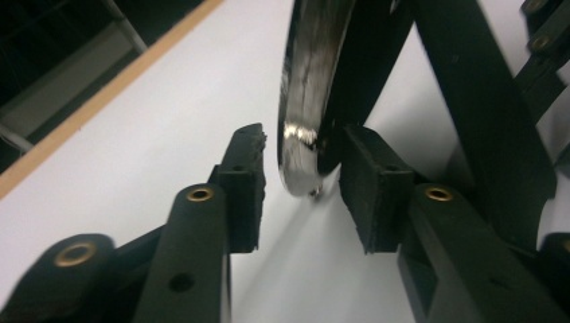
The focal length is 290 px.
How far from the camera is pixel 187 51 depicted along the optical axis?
0.376 metres

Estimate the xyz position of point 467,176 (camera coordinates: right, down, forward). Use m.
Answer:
(0.102, 0.009, 0.163)

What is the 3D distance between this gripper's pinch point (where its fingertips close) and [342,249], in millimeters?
76

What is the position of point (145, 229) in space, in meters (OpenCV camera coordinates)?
(-0.098, 0.048, 0.205)

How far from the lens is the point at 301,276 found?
15.4 centimetres

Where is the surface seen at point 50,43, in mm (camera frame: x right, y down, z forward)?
(-1127, -566, 1389)

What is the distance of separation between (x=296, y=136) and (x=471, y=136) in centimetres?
6.2

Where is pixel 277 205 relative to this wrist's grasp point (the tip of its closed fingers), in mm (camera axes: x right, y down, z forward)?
(-10, 32, 80)

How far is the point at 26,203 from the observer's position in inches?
10.51

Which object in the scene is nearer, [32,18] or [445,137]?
[445,137]

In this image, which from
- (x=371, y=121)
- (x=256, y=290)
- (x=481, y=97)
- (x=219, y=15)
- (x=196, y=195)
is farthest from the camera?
(x=219, y=15)

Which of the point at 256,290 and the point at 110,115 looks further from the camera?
the point at 110,115

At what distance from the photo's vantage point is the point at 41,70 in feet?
4.502

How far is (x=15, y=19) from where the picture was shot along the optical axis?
4.232 ft

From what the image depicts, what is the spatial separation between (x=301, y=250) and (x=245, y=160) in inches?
3.66

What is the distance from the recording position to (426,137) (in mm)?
187

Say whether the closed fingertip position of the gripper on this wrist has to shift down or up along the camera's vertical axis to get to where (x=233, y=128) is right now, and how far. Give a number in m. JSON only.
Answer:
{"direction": "up", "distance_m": 0.024}

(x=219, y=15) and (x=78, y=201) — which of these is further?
(x=219, y=15)

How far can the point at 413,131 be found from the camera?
0.193 metres

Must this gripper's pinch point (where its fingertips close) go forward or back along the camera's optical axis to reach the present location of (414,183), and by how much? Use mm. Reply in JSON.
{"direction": "back", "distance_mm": 26}

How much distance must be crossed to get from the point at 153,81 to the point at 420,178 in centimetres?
34.5

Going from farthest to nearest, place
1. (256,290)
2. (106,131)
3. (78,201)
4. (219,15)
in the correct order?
(219,15), (106,131), (78,201), (256,290)

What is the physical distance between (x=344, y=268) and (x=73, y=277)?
0.124 meters

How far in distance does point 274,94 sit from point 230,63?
9.2 centimetres

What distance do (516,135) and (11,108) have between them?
175.2 centimetres

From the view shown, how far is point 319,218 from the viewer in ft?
0.567

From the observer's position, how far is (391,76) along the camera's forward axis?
0.768ft
